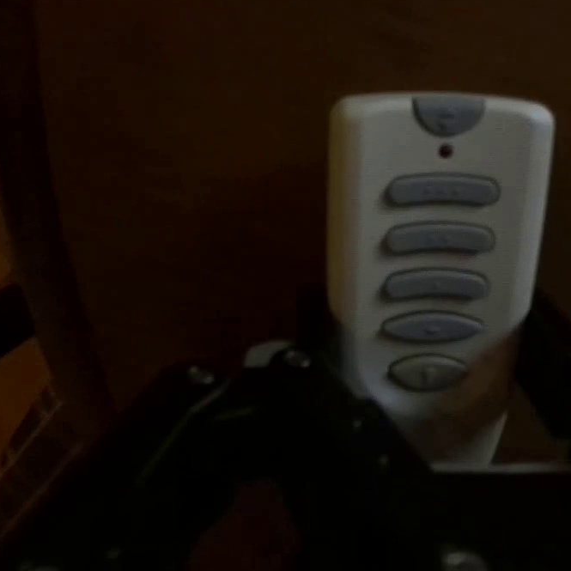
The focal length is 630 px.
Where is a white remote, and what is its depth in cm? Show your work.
Location: (443, 211)
Opposite edges: (327, 270), (533, 287)
Size in the image = √((533 - 327)² + (287 - 270)²) = 207 px
True size ≈ 4.8 cm
Distance from the camera = focal length · true size / size in the image = 630 · 4.8 / 207 = 14.6 cm
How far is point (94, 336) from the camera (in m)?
0.186
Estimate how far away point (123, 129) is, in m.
0.167
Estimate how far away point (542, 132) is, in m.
0.135
